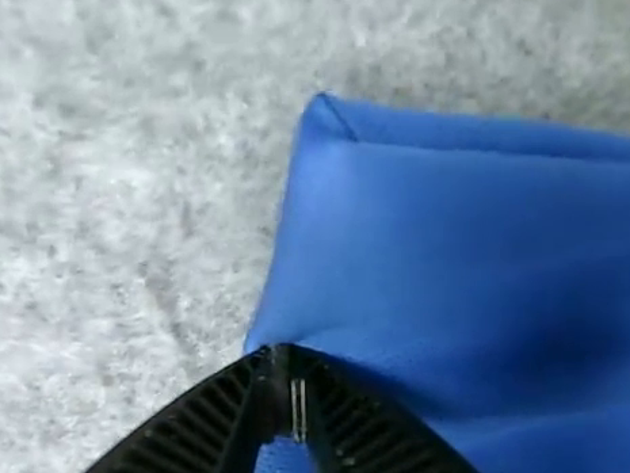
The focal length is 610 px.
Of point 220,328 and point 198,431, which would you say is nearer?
point 198,431

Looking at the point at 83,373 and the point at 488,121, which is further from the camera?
the point at 83,373

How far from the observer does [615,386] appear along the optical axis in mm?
122

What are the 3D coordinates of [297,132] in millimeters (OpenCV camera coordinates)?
(-3, -18, 105)

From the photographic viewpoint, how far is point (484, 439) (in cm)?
12.6

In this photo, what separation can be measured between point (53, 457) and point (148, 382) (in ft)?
0.099

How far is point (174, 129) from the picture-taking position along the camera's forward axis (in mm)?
105

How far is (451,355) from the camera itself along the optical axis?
0.391 ft

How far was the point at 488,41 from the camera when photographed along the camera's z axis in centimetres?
10.1

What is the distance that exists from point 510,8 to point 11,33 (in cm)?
7.9

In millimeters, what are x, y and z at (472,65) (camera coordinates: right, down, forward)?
(26, -28, 102)

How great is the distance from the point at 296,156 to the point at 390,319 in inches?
1.41

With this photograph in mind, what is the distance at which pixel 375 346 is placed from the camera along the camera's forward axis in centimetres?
11.8

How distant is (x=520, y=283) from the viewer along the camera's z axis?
113 millimetres

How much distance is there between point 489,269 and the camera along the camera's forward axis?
11.2 cm

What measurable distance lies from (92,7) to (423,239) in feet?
0.217

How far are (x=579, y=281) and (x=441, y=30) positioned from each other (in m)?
0.052

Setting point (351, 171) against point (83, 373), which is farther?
point (83, 373)

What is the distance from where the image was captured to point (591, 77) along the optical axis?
0.103 m

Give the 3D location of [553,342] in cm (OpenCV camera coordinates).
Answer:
(4.6, 2.0, 11.9)

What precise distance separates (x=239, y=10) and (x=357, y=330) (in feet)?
0.197
